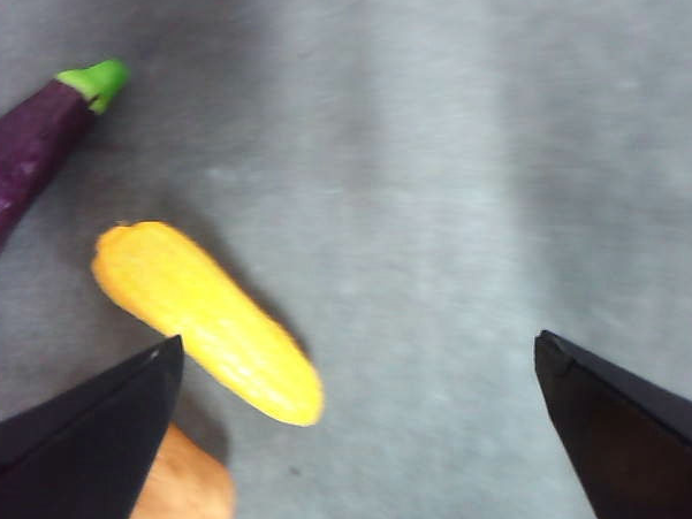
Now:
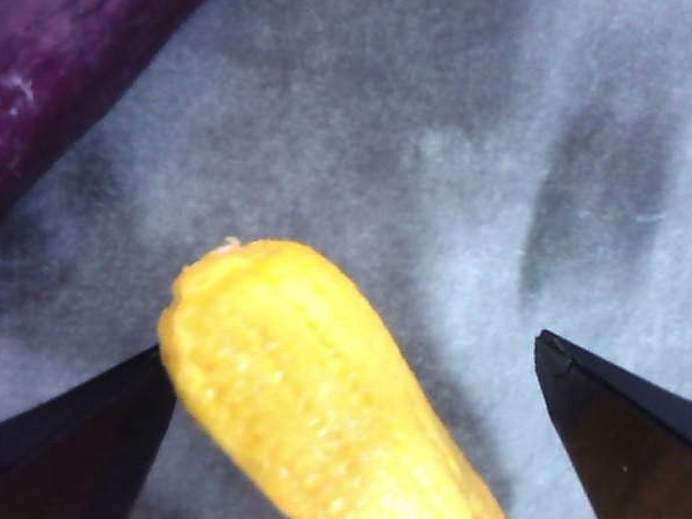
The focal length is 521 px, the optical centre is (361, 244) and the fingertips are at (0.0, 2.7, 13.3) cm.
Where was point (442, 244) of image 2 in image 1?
[231, 219]
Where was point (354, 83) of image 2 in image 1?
[167, 152]
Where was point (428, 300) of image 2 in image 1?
[233, 248]
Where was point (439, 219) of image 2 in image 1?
[226, 207]
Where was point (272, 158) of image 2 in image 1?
[134, 191]
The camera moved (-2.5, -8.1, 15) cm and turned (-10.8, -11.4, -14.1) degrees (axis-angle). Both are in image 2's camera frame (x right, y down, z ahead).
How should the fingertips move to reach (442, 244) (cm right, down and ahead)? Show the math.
In image 1: (231, 219)
Lens distortion: small
Without the rotation = (231, 219) rotated by (10.8, 11.4, 14.1) degrees = (356, 103)
Disparity in y = 103 - 244 = -141 px
Pixels from centre = 103 - 244 = -141 px
Depth = (focal length * move down - pixels from centre * move ahead) / disparity = (521 * (-8.1) - (-141) * 15) / (-141) = (-4220.1 - (-2115)) / (-141) = -2105.1 / (-141) = 14.9 cm
Right of the camera = (x - centre x) * depth / focal length = (442 - 361) * 14.9 / 521 = 2.3 cm
Down from the camera = (y - centre y) * depth / focal length = (244 - 244) * 14.9 / 521 = 0.0 cm
Offset = (right, down, depth) - fingertips = (2.3, 0.0, 14.9) - (0.0, 2.7, 13.3) = (2.3, -2.7, 1.6) cm
Between the fingers? no
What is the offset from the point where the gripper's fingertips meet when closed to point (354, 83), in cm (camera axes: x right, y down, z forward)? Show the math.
In image 1: (167, 152)
Lens distortion: small
Without the rotation = (167, 152) rotated by (10.8, 11.4, 14.1) degrees = (310, 20)
Disparity in y = 20 - 83 = -63 px
Pixels from centre = 20 - 244 = -224 px
Depth = (focal length * move down - pixels from centre * move ahead) / disparity = (521 * (-8.1) - (-224) * 15) / (-63) = (-4220.1 - (-3360)) / (-63) = -860.1 / (-63) = 13.7 cm
Right of the camera = (x - centre x) * depth / focal length = (354 - 361) * 13.7 / 521 = -0.2 cm
Down from the camera = (y - centre y) * depth / focal length = (83 - 244) * 13.7 / 521 = -4.2 cm
Offset = (right, down, depth) - fingertips = (-0.2, -4.2, 13.7) - (0.0, 2.7, 13.3) = (-0.2, -6.9, 0.4) cm
Between the fingers? no
